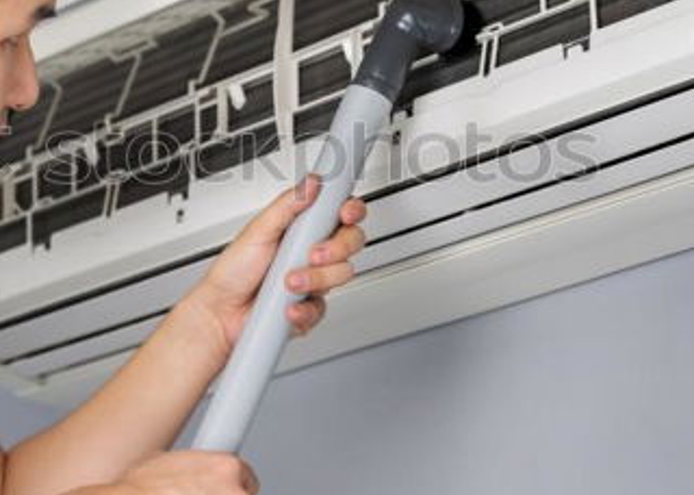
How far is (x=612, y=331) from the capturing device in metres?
1.81

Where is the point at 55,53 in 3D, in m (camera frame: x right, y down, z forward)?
(-0.28, -0.19, 1.99)

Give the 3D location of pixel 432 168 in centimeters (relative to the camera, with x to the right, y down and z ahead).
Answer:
(7, -7, 172)

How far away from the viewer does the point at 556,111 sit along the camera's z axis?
1.64 metres

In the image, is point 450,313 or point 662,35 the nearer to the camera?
point 662,35

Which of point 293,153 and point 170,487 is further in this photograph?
point 293,153

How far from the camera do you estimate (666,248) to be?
5.83ft

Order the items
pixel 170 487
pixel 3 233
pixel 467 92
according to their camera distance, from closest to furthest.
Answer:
pixel 170 487 → pixel 467 92 → pixel 3 233

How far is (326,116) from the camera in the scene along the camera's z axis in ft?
5.95

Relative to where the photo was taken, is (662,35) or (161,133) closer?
(662,35)

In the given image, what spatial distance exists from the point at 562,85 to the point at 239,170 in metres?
0.35

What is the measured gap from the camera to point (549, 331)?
1.86 m

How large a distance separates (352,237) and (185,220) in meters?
0.30

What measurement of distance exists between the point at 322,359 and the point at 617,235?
396mm

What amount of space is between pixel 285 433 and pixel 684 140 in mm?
601

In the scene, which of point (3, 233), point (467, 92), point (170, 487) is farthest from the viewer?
point (3, 233)

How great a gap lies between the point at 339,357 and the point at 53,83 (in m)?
0.40

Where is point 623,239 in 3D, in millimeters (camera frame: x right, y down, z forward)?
(235, -7, 1767)

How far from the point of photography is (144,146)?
1949 mm

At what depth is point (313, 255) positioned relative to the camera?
159 centimetres

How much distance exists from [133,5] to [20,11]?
1.59 feet

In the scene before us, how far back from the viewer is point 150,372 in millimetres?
1637

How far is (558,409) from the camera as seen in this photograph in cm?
183
